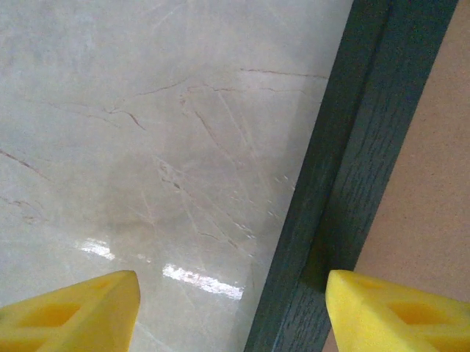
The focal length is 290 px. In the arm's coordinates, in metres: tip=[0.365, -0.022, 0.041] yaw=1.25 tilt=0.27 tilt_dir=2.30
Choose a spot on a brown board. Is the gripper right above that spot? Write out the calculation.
Brown board: at (433, 184)
Going straight down, the gripper lands at: (224, 251)
Error right in the image ≈ 0.087 m
Error up in the image ≈ 0.025 m
Image right, in the arm's axes = (cos(yaw), sin(yaw)) = (cos(1.25), sin(1.25)) = (0.315, 0.949)
Image up, in the arm's axes = (-sin(yaw), cos(yaw)) = (-0.949, 0.315)
Move = error right × image right + error up × image up = 0.087 × (0.315, 0.949) + 0.025 × (-0.949, 0.315) = (0.004, 0.090) m
New position = tip + move = (0.365, -0.022) + (0.004, 0.090) = (0.369, 0.068) m
Length of the move = √(0.004² + 0.090²) = 0.090 m
Lined up (within 0.02 m)? 0.090 ≥ 0.02, so no
